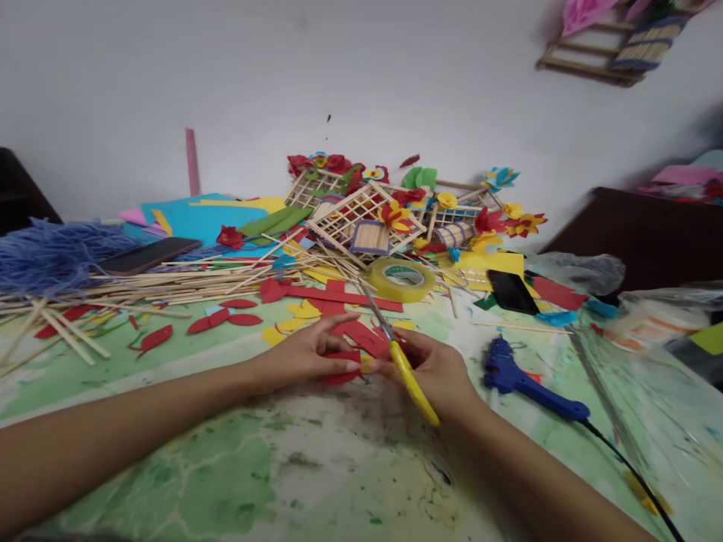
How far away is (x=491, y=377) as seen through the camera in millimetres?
315

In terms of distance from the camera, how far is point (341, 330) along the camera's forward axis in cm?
35.2

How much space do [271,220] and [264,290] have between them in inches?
11.25

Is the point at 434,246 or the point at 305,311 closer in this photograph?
the point at 305,311

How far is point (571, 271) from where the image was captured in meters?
0.624

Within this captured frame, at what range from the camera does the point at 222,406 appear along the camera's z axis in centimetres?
21.8

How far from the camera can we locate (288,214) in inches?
23.97

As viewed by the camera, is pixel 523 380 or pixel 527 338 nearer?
pixel 523 380

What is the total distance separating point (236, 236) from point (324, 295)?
0.235 m

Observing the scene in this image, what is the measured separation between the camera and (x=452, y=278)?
0.554 m

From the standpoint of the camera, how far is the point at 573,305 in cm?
54.8

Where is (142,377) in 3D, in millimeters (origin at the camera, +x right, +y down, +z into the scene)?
(-238, 154, 242)

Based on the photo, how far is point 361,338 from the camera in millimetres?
343

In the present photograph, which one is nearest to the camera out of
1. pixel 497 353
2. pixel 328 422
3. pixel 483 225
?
pixel 328 422

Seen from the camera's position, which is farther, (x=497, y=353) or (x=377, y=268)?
(x=377, y=268)

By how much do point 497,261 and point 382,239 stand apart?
33.8 centimetres

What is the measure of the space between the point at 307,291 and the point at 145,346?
23.4 cm

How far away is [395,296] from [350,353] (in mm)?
209

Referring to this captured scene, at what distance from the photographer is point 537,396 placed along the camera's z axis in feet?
0.999

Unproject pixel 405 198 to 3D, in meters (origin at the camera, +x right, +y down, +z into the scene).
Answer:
(0.110, -0.242, 0.598)

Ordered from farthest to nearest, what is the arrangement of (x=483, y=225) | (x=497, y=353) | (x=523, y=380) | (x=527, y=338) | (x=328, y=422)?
(x=483, y=225)
(x=527, y=338)
(x=497, y=353)
(x=523, y=380)
(x=328, y=422)

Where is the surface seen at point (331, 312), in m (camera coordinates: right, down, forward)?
(-0.051, 0.090, 0.386)

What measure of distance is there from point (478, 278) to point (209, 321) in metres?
0.548
